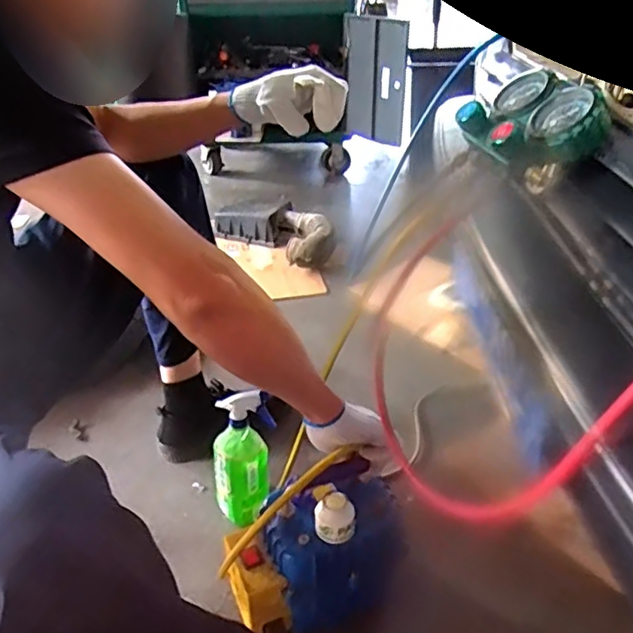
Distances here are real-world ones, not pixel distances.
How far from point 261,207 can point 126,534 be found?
2057 millimetres

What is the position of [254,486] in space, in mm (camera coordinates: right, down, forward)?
(-115, 313, 1109)

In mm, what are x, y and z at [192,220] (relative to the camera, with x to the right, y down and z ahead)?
(-232, -178, 1118)

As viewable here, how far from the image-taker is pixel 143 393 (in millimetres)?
1568

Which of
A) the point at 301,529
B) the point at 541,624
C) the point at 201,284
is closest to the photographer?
the point at 201,284

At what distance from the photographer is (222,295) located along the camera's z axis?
0.63 metres

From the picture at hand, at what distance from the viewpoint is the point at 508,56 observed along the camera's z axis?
110.7 centimetres

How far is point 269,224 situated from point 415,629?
1635 millimetres

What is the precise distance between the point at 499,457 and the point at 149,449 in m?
0.80

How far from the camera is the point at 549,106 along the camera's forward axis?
696 millimetres

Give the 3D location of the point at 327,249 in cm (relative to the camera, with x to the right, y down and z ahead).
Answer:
(3.8, -23.3, 207.7)

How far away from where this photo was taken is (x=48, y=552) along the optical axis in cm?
39.7

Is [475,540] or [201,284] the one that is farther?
[475,540]

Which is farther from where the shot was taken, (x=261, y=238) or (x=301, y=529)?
(x=261, y=238)

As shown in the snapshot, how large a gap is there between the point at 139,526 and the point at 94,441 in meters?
1.03

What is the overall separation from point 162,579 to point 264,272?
1.69 meters

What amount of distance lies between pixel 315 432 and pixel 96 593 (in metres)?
0.48

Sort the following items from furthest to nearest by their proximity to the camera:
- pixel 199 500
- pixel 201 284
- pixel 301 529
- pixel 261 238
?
1. pixel 261 238
2. pixel 199 500
3. pixel 301 529
4. pixel 201 284

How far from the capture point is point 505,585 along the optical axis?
1.02 meters

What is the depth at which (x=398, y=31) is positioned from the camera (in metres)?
2.51

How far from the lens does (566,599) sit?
1.00m

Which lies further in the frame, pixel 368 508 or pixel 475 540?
pixel 475 540

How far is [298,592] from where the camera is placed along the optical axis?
88.1 cm
